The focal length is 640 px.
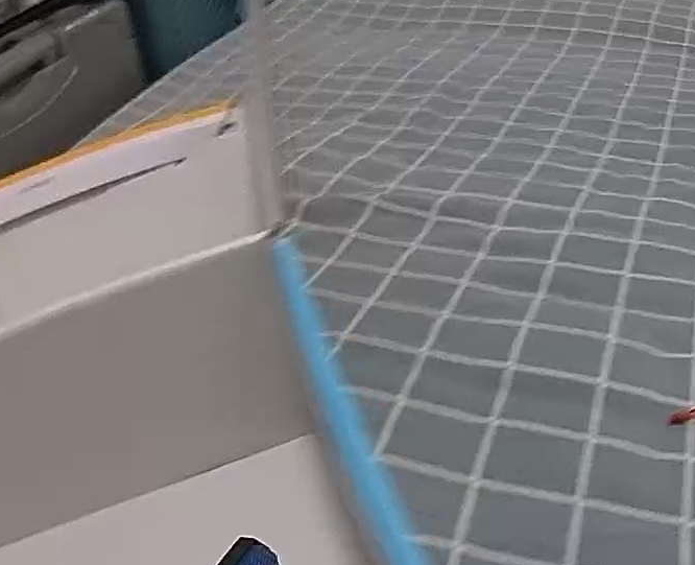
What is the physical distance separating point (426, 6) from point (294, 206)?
53.6 cm

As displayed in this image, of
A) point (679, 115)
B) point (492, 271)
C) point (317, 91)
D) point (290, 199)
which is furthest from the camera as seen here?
point (317, 91)

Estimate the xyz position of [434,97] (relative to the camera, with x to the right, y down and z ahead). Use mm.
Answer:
(84, -197, 662)

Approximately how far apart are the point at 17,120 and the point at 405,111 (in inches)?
19.21

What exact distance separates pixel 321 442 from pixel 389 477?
4.0 cm

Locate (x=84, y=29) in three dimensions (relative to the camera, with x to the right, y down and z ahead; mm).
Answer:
(-380, -344, 782)

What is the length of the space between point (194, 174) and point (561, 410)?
310 mm

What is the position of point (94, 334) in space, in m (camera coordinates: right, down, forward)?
(-0.104, 0.017, 0.246)

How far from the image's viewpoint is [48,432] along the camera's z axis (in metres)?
0.264

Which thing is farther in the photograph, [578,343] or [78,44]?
[78,44]

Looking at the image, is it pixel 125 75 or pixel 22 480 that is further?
pixel 125 75

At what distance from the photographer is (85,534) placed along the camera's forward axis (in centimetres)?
29.2

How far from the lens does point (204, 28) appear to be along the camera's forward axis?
3.128 ft

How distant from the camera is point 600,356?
12.84 inches

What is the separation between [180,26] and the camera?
36.01 inches

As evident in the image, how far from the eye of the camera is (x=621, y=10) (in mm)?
788

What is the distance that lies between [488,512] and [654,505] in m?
0.076

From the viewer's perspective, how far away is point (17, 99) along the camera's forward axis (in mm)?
715

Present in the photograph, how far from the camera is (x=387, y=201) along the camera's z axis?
50.1 cm

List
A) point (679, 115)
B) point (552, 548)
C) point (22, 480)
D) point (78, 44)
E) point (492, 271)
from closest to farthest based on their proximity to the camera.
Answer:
point (552, 548) < point (22, 480) < point (492, 271) < point (679, 115) < point (78, 44)

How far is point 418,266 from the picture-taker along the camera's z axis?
0.425 meters

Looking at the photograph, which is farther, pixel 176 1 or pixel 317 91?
pixel 176 1

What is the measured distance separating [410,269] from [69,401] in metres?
0.240
